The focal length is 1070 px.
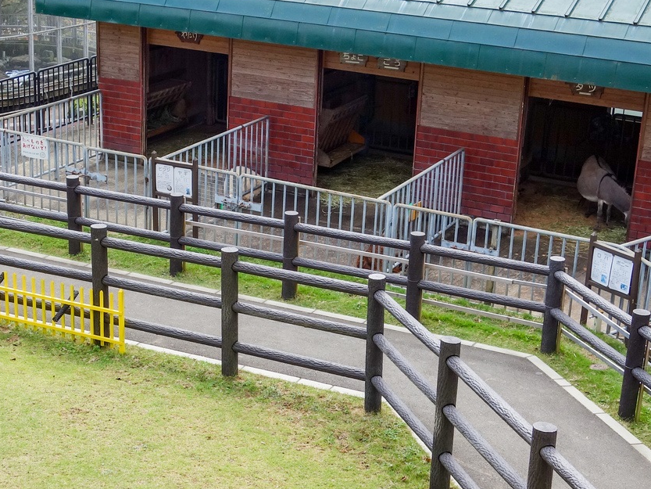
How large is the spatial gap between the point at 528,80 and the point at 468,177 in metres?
1.75

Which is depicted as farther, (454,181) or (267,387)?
(454,181)

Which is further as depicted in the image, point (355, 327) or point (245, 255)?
point (245, 255)

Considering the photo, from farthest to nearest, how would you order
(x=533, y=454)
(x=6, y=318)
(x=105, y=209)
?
(x=105, y=209) > (x=6, y=318) > (x=533, y=454)

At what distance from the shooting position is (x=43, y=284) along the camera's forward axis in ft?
36.7

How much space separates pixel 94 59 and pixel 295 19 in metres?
14.5

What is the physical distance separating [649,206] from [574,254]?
211 cm

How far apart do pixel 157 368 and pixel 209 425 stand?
134cm

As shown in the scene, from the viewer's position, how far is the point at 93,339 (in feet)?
34.7

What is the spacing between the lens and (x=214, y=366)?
10292 millimetres

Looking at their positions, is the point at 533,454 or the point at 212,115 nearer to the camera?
the point at 533,454

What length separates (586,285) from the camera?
13.1 metres

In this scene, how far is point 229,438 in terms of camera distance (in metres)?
8.81

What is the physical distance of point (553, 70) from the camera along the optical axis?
15.3 metres

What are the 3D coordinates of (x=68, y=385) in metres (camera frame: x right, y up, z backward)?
(-2.35, -1.28, -9.65)

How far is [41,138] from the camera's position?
54.1 ft

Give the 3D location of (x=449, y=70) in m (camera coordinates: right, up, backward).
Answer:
(1.92, 2.72, -16.70)

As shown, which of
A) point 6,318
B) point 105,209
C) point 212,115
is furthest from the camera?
point 212,115

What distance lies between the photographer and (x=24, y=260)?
11316 millimetres

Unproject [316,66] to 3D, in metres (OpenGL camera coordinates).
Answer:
(-0.15, 2.93, -17.48)

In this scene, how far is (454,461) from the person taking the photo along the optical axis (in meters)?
7.92

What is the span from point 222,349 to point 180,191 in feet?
15.7

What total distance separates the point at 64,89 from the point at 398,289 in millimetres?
18567
